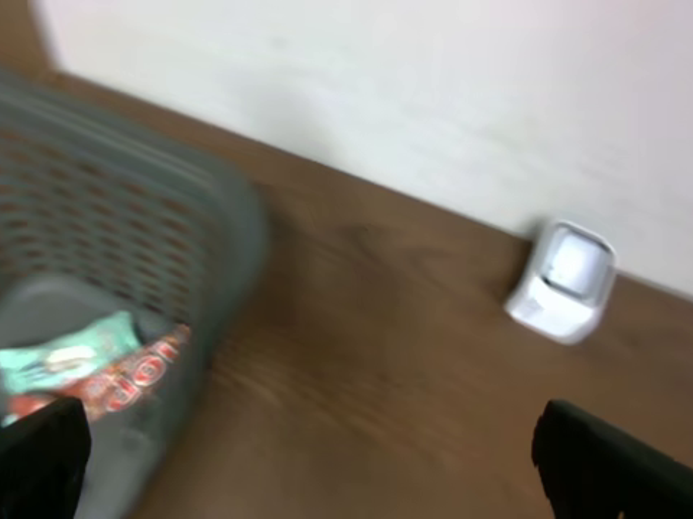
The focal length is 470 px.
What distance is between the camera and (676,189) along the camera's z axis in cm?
56.9

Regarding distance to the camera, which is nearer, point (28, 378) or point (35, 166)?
point (35, 166)

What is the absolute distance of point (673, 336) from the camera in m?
0.665

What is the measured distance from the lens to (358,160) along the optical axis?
26.14 inches

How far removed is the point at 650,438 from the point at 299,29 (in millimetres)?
628

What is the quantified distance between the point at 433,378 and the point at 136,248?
14.25 inches

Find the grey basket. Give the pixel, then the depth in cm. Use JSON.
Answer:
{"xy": [228, 216], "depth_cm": 30.2}

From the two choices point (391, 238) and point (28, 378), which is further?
point (391, 238)

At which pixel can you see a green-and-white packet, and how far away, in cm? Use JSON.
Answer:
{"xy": [59, 359], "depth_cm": 42.6}

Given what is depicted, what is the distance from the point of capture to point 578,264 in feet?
1.975

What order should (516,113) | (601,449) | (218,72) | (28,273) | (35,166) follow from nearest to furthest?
(601,449)
(35,166)
(28,273)
(516,113)
(218,72)

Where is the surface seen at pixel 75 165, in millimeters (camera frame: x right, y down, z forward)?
(-204, -71, 336)

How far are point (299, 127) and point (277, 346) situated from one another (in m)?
0.302

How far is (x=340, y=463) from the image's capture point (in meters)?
0.489

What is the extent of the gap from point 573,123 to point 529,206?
14.0 centimetres

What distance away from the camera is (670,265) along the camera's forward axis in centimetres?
66.7

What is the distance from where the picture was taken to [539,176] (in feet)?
1.977

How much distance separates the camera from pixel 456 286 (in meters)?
0.637

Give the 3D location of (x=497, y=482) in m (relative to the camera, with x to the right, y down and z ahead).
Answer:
(0.161, 0.240, 0.515)
